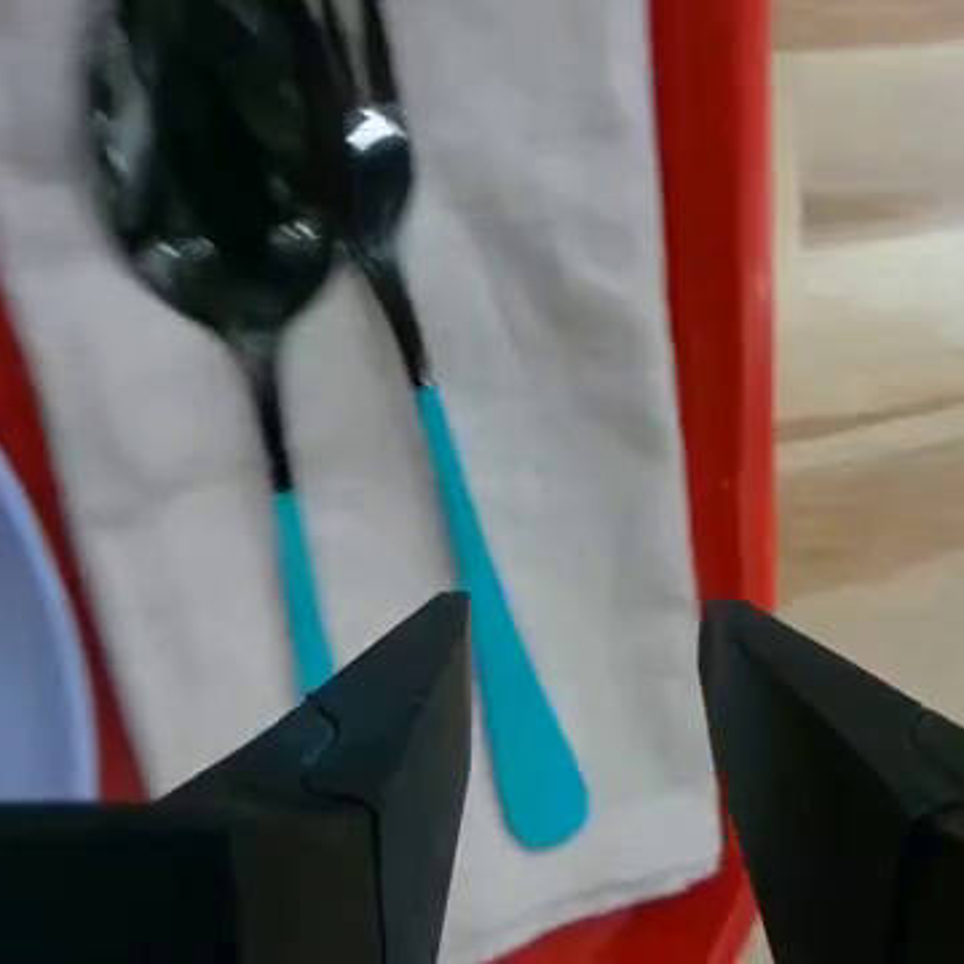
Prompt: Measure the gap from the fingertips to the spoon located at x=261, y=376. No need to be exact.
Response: Looks like 3 in.

